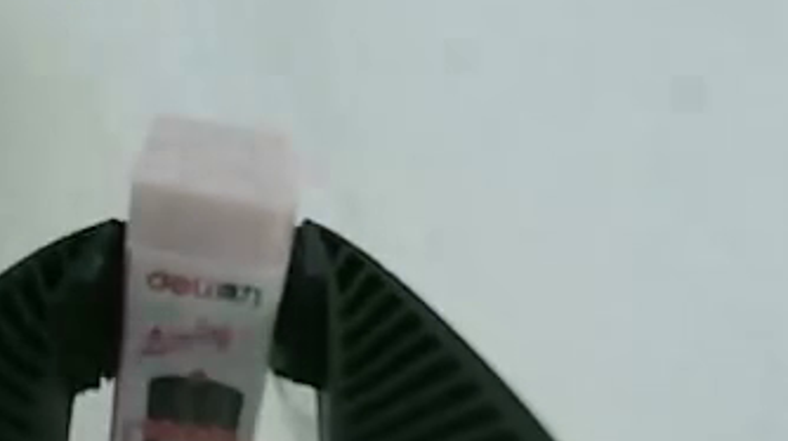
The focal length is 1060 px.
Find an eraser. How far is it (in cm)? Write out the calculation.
Location: (197, 373)
Edge pixels: (120, 357), (265, 374)
Span in pixels = √((265 − 120)² + (374 − 357)²) = 146 px
Physical span ≈ 1.8 cm
Depth = focal length × physical span ÷ span in pixels = 1060 × 1.8 ÷ 146 = 13.1 cm
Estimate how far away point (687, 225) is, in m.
0.223
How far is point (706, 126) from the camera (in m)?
0.221
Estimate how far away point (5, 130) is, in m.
0.220
